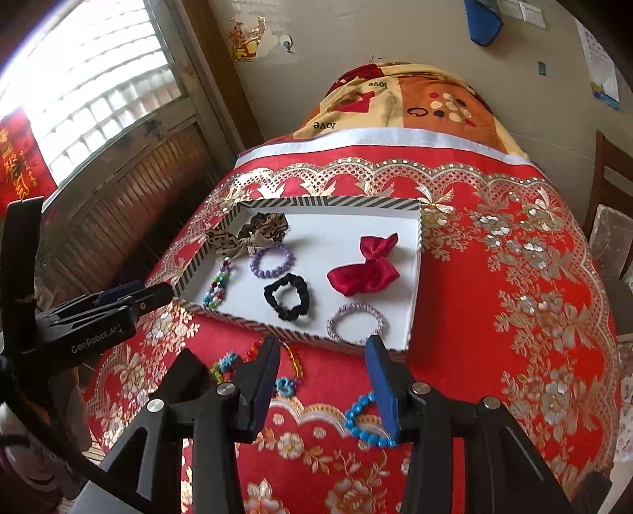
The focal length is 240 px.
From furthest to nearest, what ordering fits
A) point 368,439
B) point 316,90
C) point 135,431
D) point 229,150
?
point 229,150
point 316,90
point 368,439
point 135,431

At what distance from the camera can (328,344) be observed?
0.233 m

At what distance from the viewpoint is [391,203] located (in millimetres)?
335

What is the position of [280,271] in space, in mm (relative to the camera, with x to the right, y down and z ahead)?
(-52, -12, 336)

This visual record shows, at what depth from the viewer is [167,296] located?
175mm

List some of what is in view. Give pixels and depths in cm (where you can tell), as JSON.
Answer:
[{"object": "striped-rim tray", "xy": [328, 201], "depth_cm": 37.2}, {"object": "blue bead bracelet", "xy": [362, 423]}, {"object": "red-orange bead strand", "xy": [295, 360]}]

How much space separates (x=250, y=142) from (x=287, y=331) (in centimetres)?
83.5

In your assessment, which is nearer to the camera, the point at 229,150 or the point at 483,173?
the point at 483,173

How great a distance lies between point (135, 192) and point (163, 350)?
1.451ft

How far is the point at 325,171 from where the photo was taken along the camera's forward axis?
440 millimetres

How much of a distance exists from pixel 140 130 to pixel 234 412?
711mm

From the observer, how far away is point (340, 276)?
280mm

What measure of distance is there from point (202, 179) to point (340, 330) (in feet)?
2.272

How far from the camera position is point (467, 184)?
345 millimetres

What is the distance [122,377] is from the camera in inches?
11.43

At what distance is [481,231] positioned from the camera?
297 millimetres

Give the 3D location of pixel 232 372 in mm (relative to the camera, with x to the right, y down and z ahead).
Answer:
(-100, 107, 258)

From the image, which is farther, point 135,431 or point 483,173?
point 483,173
